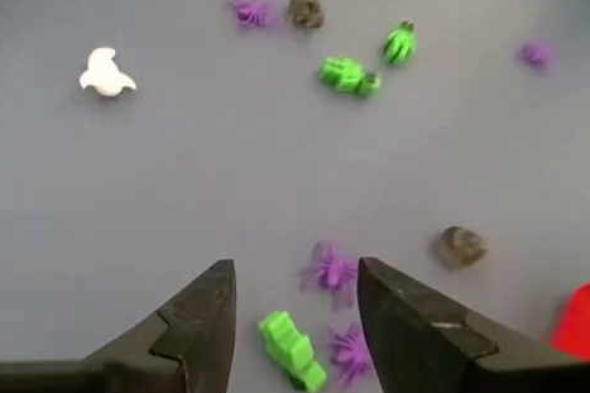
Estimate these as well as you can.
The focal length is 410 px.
A person faces the camera. To push the green trinket at (292, 348) toward the white ghost at (106, 73), which way should they slide it, their left or right? Answer: right
Someone who gets it wrong says the white ghost at (106, 73) is on which side of the gripper in the camera view, right or left? Answer: right
After mirroring the image top-to-bottom, which would appear higher, the white ghost at (106, 73) or the green trinket at (292, 348)? Answer: the green trinket
